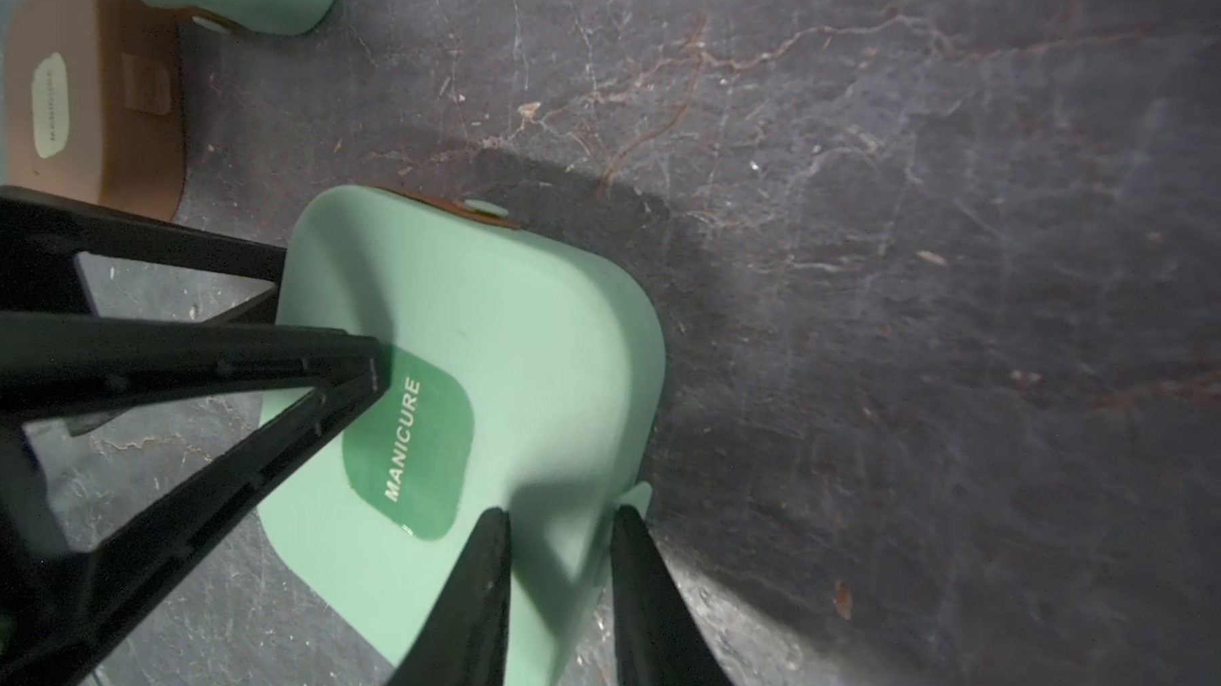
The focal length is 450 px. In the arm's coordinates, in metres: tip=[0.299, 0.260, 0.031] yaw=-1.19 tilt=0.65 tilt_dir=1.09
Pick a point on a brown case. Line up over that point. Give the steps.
Brown case: pixel (96, 91)
Spot straight below the gripper: (566, 547)
Offset right in the image ≈ -0.211 m
Offset up in the image ≈ 0.124 m
Image right, in the arm's axes = (cos(yaw), sin(yaw)) = (cos(-1.19), sin(-1.19)) = (0.372, -0.928)
Image up, in the arm's axes = (-sin(yaw), cos(yaw)) = (0.928, 0.372)
Move = offset right × image right + offset up × image up = -0.211 × (0.372, -0.928) + 0.124 × (0.928, 0.372) = (0.037, 0.242) m
New position = tip + move = (0.299, 0.260) + (0.037, 0.242) = (0.336, 0.502) m
Distance to move = √(0.037² + 0.242²) = 0.245 m
Already lined up (within 0.02 m)? 0.245 ≥ 0.02, so no
